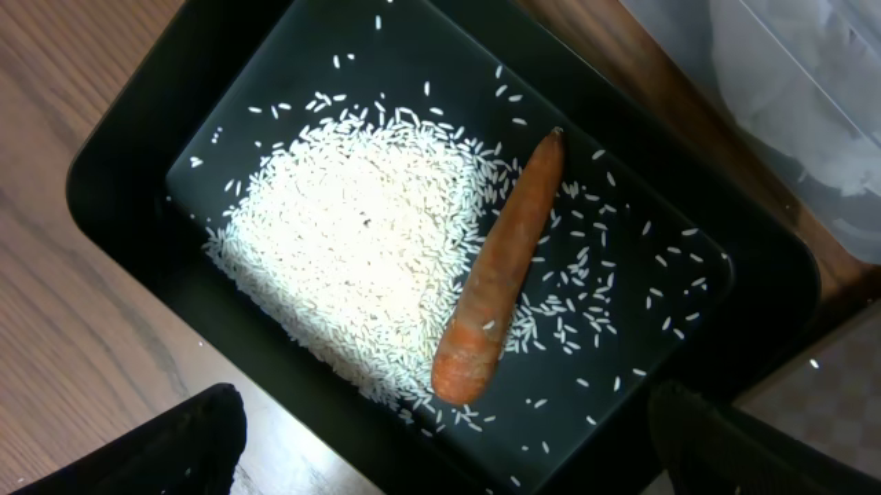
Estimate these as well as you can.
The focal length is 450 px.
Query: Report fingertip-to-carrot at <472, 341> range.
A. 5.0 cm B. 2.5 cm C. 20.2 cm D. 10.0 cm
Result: D
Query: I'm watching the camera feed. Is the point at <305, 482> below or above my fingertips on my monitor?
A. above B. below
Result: B
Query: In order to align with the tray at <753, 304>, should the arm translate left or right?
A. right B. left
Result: A
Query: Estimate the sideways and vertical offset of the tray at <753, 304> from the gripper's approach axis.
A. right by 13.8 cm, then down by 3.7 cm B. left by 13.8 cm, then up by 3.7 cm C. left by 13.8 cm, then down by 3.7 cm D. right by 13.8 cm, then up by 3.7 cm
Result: A
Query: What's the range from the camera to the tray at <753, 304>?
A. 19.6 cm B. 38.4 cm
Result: A
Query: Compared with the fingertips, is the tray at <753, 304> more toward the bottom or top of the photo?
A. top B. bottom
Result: A
